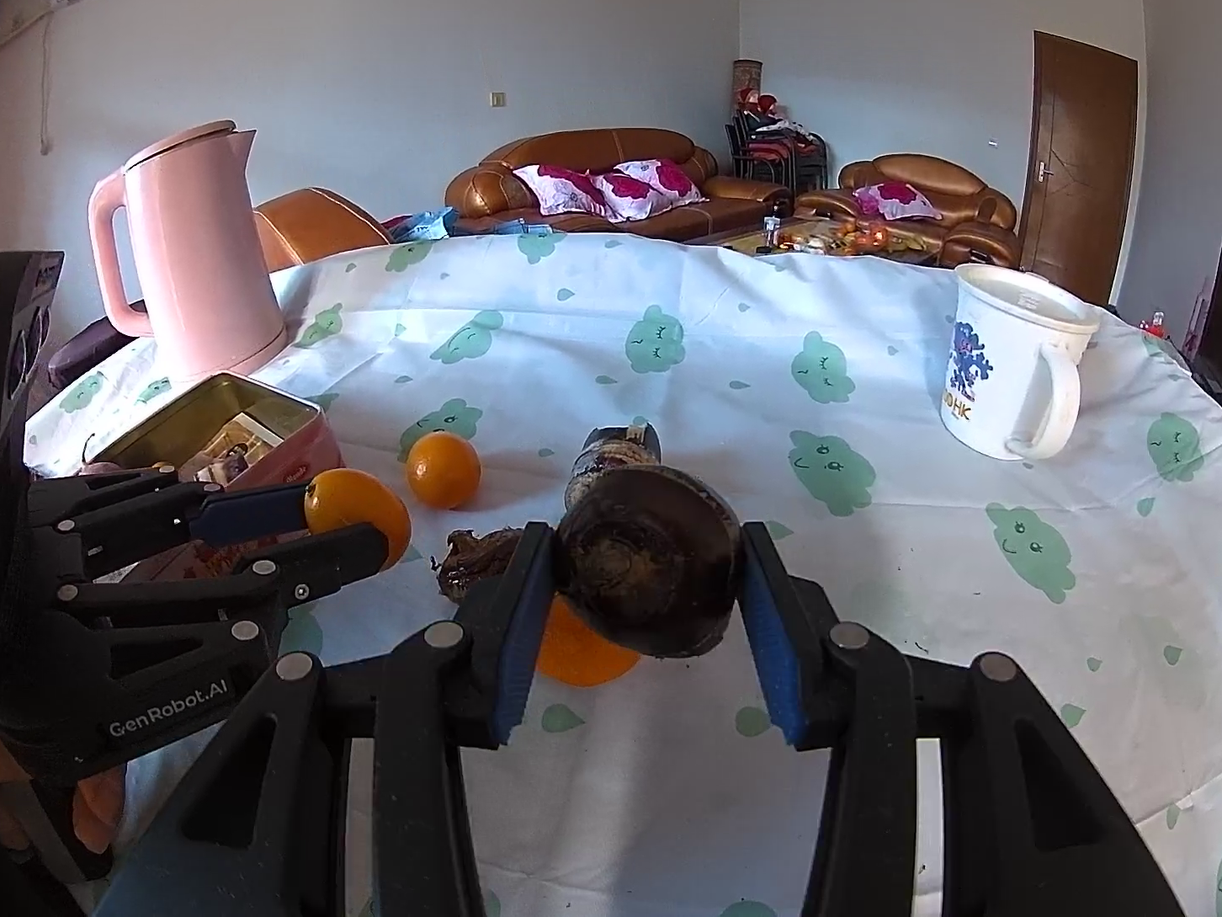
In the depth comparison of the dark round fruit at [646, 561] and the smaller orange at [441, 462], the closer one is the dark round fruit.
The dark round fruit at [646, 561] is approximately 0.042 m in width.
